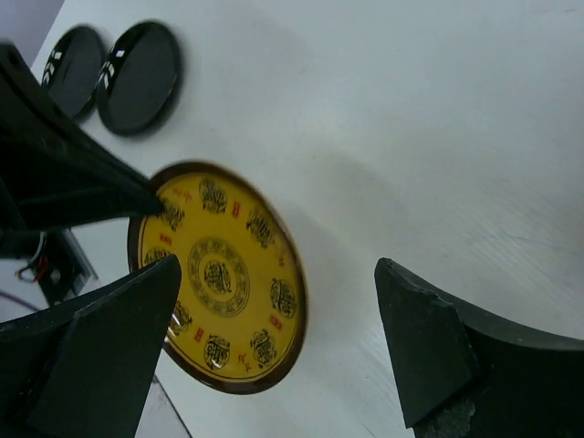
From fingertips to the glossy black plate located at <140, 73>, what's the distance in cm? Answer: Looks like 42 cm.
Is the gold-brown patterned plate located at <238, 323> within a radius of 4.2 cm around the gripper fingertips? (yes/no) Answer: No
